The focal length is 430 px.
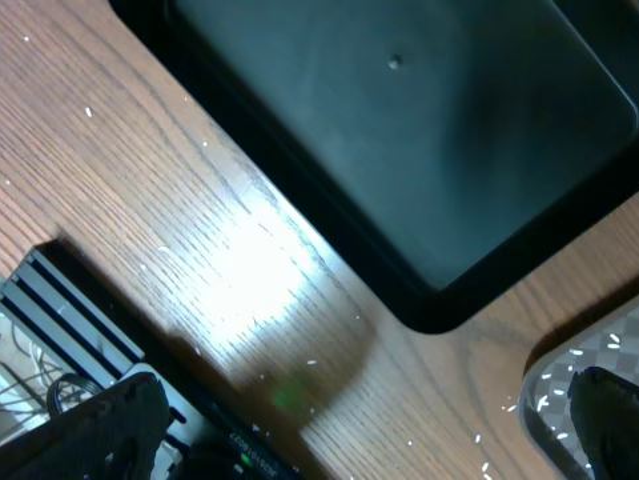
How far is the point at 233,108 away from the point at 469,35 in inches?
5.72

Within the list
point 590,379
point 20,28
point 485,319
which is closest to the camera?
point 590,379

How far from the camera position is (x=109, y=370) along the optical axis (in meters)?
0.318

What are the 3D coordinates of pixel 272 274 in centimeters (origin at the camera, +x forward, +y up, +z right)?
(29.5, -2.3, -3.1)

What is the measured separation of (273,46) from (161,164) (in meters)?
0.106

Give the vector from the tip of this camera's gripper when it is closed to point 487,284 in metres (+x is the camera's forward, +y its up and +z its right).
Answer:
(0.163, 0.006, 0.095)

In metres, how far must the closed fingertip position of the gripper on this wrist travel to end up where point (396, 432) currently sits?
0.239

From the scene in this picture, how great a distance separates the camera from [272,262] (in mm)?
293

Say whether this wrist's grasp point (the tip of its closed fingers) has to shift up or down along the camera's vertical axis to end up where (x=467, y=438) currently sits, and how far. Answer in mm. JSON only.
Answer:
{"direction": "down", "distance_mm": 105}

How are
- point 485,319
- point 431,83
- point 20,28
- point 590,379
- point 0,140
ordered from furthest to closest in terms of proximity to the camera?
point 0,140 > point 20,28 > point 485,319 > point 431,83 > point 590,379

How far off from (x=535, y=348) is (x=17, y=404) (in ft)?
4.477

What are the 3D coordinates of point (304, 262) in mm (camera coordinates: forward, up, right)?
(288, -14, -9)

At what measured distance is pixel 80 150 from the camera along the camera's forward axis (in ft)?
0.997

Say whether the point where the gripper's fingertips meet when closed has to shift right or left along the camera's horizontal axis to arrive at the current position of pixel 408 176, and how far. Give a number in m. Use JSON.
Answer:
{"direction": "right", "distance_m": 0.045}

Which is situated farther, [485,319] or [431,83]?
[485,319]

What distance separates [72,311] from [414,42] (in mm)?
285

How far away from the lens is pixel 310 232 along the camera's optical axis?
282mm

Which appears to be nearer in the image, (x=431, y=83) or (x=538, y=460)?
(x=431, y=83)

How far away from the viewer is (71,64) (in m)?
0.291

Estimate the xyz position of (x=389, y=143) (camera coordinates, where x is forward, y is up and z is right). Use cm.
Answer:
(25.8, 5.8, 4.3)

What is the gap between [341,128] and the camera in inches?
10.31

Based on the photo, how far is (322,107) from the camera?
0.261 m

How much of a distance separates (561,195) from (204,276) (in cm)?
23.7

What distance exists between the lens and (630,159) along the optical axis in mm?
226

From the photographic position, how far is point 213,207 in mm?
293

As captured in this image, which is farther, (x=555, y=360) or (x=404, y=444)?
(x=404, y=444)

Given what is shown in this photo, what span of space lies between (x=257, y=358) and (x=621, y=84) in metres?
0.285
